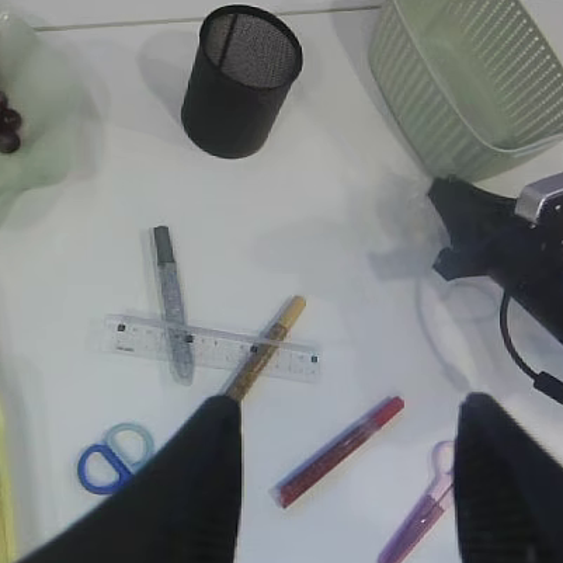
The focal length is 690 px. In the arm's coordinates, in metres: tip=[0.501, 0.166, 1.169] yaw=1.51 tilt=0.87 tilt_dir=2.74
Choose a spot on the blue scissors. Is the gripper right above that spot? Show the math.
Blue scissors: pixel (110, 451)
Spot straight below the gripper: (117, 541)
Gap right in the picture ≈ -0.014 m
Gap up in the picture ≈ 0.057 m
Picture right, in the arm's axes = (cos(yaw), sin(yaw)) = (cos(1.51), sin(1.51)) = (0.061, 0.998)
Picture up, in the arm's axes = (-sin(yaw), cos(yaw)) = (-0.998, 0.061)
Move = gap right * picture right + gap up * picture up = -0.014 * (0.061, 0.998) + 0.057 * (-0.998, 0.061) = (-0.058, -0.010) m
Goal = tip + move = (0.501, 0.166) + (-0.058, -0.010) = (0.443, 0.156) m
Distance to move = sqrt((-0.058)^2 + (-0.010)^2) = 0.059 m
Lined up (within 0.02 m)? 0.059 >= 0.02, so no
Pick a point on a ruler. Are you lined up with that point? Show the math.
Ruler: pixel (132, 336)
Spot straight below the gripper: (117, 541)
Gap right in the picture ≈ -0.010 m, after correcting for the viewing angle (in raw pixels, the point is right of the landing spot)
Gap up in the picture ≈ 0.141 m
Picture right, in the arm's axes = (cos(yaw), sin(yaw)) = (cos(1.51), sin(1.51)) = (0.061, 0.998)
Picture up, in the arm's axes = (-sin(yaw), cos(yaw)) = (-0.998, 0.061)
Move = gap right * picture right + gap up * picture up = -0.010 * (0.061, 0.998) + 0.141 * (-0.998, 0.061) = (-0.141, -0.001) m
Goal = tip + move = (0.501, 0.166) + (-0.141, -0.001) = (0.360, 0.165) m
Distance to move = sqrt((-0.141)^2 + (-0.001)^2) = 0.141 m
Lined up (within 0.02 m)? 0.141 >= 0.02, so no
